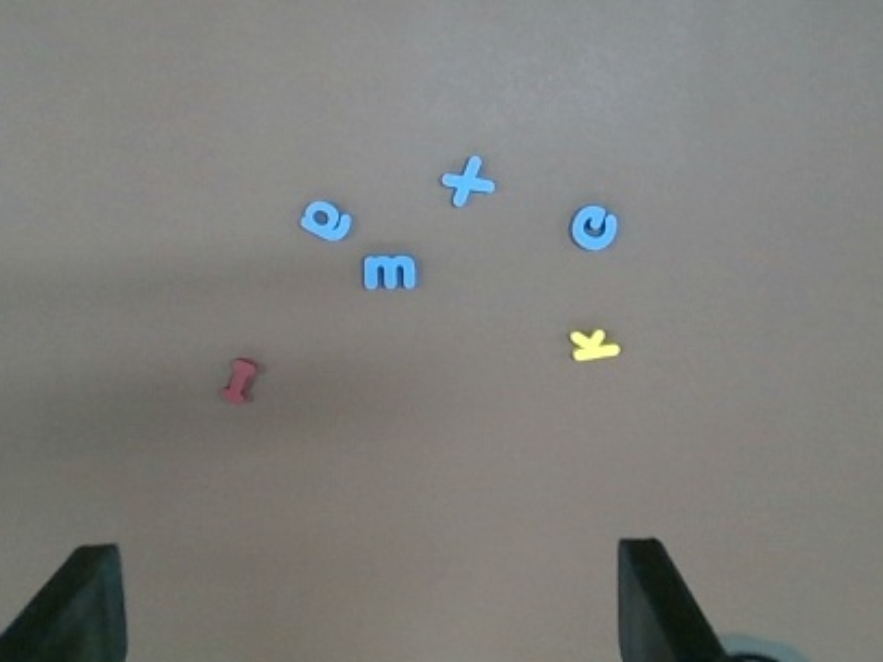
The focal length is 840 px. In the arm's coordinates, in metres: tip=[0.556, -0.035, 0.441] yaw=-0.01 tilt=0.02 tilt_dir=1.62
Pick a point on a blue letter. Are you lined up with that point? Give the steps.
Blue letter: pixel (387, 270)
Going straight down, the gripper lands at: (407, 269)
Gap right in the picture ≈ -0.015 m
Gap up in the picture ≈ -0.001 m
Picture right, in the arm's axes = (cos(yaw), sin(yaw)) = (cos(-0.01), sin(-0.01)) = (1.000, -0.010)
Picture up, in the arm's axes = (-sin(yaw), cos(yaw)) = (0.010, 1.000)
Move = gap right × picture right + gap up × picture up = -0.015 × (1.000, -0.010) + (-0.001) × (0.010, 1.000) = (-0.015, -0.001) m
Goal = tip + move = (0.556, -0.035) + (-0.015, -0.001) = (0.541, -0.036) m
Length of the move = √((-0.015)² + (-0.001)²) = 0.015 m
Lined up (within 0.02 m)? 0.015 < 0.02, so yes
